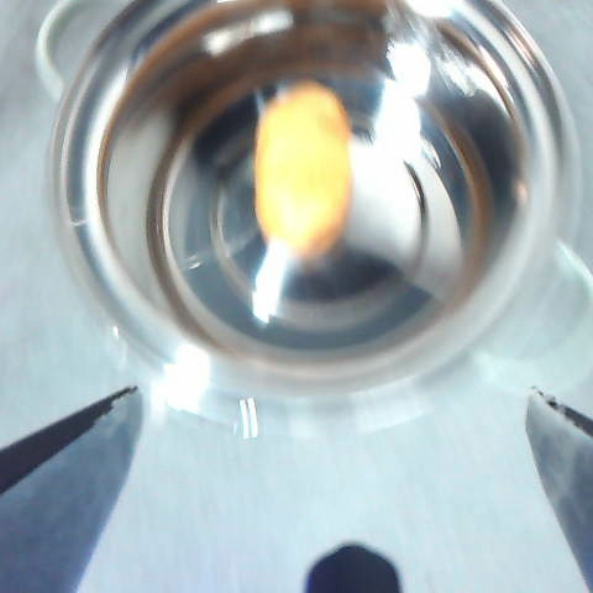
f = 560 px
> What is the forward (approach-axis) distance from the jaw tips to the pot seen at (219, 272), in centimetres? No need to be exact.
21 cm.
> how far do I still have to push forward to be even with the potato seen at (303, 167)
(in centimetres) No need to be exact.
17 cm.
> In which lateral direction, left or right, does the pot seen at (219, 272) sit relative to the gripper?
Left.
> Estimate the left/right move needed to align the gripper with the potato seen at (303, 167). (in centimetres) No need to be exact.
Left: 2 cm.
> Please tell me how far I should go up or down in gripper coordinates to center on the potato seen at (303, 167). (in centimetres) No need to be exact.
Up: 3 cm.
